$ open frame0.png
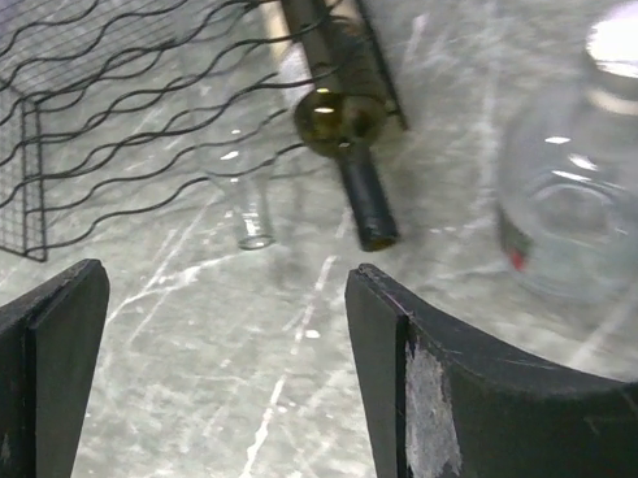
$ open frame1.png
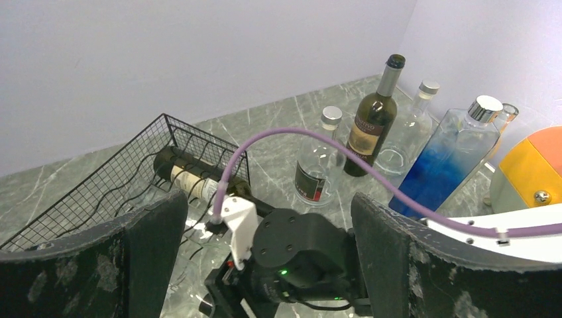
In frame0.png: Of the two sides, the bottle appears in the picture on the right.
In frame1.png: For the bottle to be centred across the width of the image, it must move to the left.
